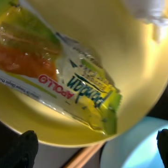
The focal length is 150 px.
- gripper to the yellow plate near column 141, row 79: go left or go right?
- Should be right.
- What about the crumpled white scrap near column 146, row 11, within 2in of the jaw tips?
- no
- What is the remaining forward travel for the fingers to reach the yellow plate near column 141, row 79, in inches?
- Something like 3.2in.
